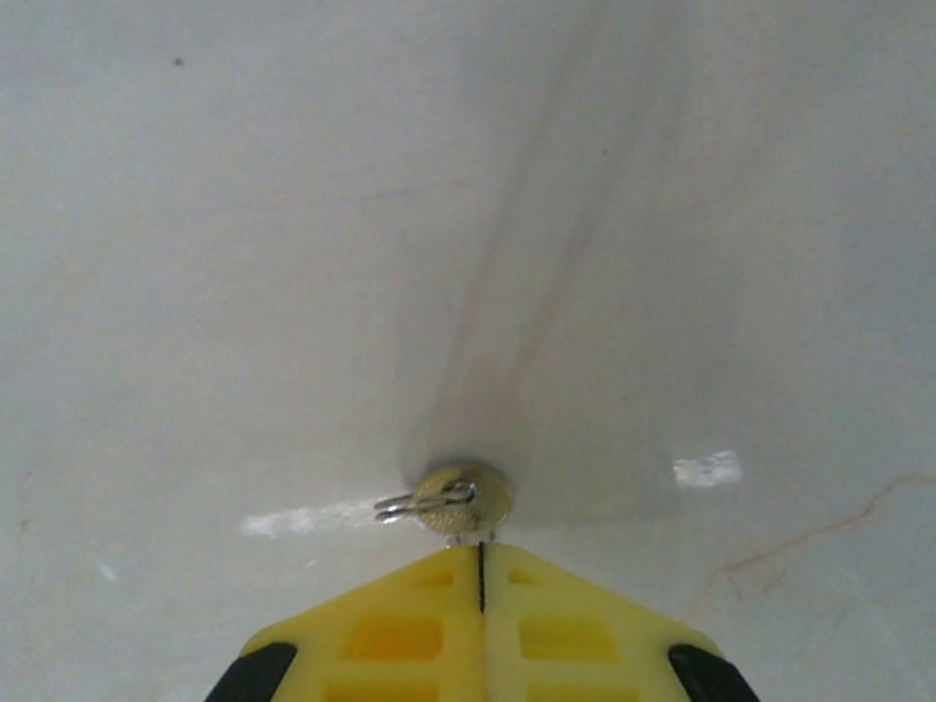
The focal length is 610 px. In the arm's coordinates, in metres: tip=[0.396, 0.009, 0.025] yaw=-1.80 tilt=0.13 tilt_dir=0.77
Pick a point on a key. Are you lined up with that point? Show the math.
Key: pixel (454, 501)
Spot straight below the gripper: (487, 546)
Error right in the image ≈ -0.005 m
Error up in the image ≈ 0.009 m
Image right, in the arm's axes = (cos(yaw), sin(yaw)) = (cos(-1.80), sin(-1.80)) = (-0.227, -0.974)
Image up, in the arm's axes = (-sin(yaw), cos(yaw)) = (0.974, -0.227)
Move = error right × image right + error up × image up = -0.005 × (-0.227, -0.974) + 0.009 × (0.974, -0.227) = (0.010, 0.003) m
Target = tip + move = (0.396, 0.009) + (0.010, 0.003) = (0.406, 0.012) m
Length of the move = √(0.010² + 0.003²) = 0.010 m
Lined up (within 0.02 m)? 0.010 < 0.02, so yes
